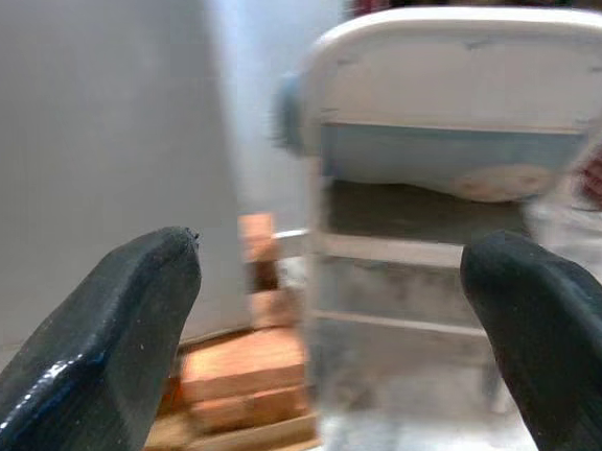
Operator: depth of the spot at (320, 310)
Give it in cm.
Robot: Looks like 87.0 cm.
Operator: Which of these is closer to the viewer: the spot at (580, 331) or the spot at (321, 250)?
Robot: The spot at (580, 331) is closer.
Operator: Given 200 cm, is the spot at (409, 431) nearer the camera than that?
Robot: yep
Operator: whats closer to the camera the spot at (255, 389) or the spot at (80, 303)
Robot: The spot at (80, 303) is closer.
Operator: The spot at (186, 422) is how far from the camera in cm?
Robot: Maybe 86.4 cm.
